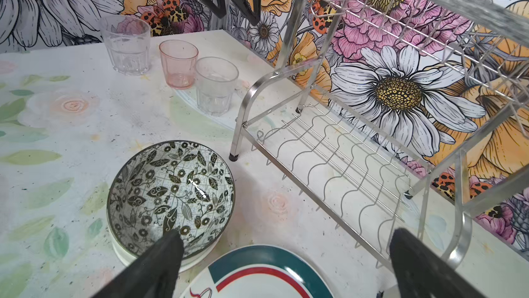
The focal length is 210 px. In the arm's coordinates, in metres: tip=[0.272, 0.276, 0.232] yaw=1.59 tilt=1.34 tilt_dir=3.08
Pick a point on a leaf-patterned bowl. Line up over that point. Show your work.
Leaf-patterned bowl: pixel (173, 190)
Where the gripper would land: below the image
Error right in the image: about -0.089 m
Error up in the image: about 0.110 m
Image right, in the arm's axes = (cos(yaw), sin(yaw)) = (cos(1.59), sin(1.59)) = (-0.019, 1.000)
Image up, in the arm's axes = (-sin(yaw), cos(yaw)) = (-1.000, -0.019)
Move = error right * image right + error up * image up = -0.089 * (-0.019, 1.000) + 0.110 * (-1.000, -0.019) = (-0.108, -0.091) m
New position = tip + move = (0.272, 0.276) + (-0.108, -0.091) = (0.164, 0.185) m
Distance to move = sqrt((-0.108)^2 + (-0.091)^2) = 0.141 m
Lined up before moving (within 0.02 m)? 0.141 >= 0.02, so no
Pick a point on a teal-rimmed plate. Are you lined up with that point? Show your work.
Teal-rimmed plate: pixel (257, 270)
Where the gripper would land: below the image
Error right in the image: about 0.031 m
Error up in the image: about 0.047 m
Image right, in the arm's axes = (cos(yaw), sin(yaw)) = (cos(1.59), sin(1.59)) = (-0.019, 1.000)
Image up, in the arm's axes = (-sin(yaw), cos(yaw)) = (-1.000, -0.019)
Move = error right * image right + error up * image up = 0.031 * (-0.019, 1.000) + 0.047 * (-1.000, -0.019) = (-0.048, 0.030) m
New position = tip + move = (0.272, 0.276) + (-0.048, 0.030) = (0.224, 0.306) m
Distance to move = sqrt((-0.048)^2 + 0.030^2) = 0.057 m
Lined up (within 0.02 m)? 0.057 >= 0.02, so no
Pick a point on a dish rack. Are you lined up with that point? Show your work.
Dish rack: pixel (352, 177)
Where the gripper would land: below the image
Error right in the image: about 0.229 m
Error up in the image: about 0.232 m
Image right, in the arm's axes = (cos(yaw), sin(yaw)) = (cos(1.59), sin(1.59)) = (-0.019, 1.000)
Image up, in the arm's axes = (-sin(yaw), cos(yaw)) = (-1.000, -0.019)
Move = error right * image right + error up * image up = 0.229 * (-0.019, 1.000) + 0.232 * (-1.000, -0.019) = (-0.236, 0.225) m
New position = tip + move = (0.272, 0.276) + (-0.236, 0.225) = (0.036, 0.501) m
Distance to move = sqrt((-0.236)^2 + 0.225^2) = 0.326 m
Lined up (within 0.02 m)? 0.326 >= 0.02, so no
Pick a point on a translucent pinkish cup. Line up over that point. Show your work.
Translucent pinkish cup: pixel (173, 62)
Where the gripper would land: below the image
Error right in the image: about -0.180 m
Error up in the image: about 0.356 m
Image right, in the arm's axes = (cos(yaw), sin(yaw)) = (cos(1.59), sin(1.59)) = (-0.019, 1.000)
Image up, in the arm's axes = (-sin(yaw), cos(yaw)) = (-1.000, -0.019)
Move = error right * image right + error up * image up = -0.180 * (-0.019, 1.000) + 0.356 * (-1.000, -0.019) = (-0.353, -0.187) m
New position = tip + move = (0.272, 0.276) + (-0.353, -0.187) = (-0.081, 0.089) m
Distance to move = sqrt((-0.353)^2 + (-0.187)^2) = 0.399 m
Lined up before moving (within 0.02 m)? 0.399 >= 0.02, so no
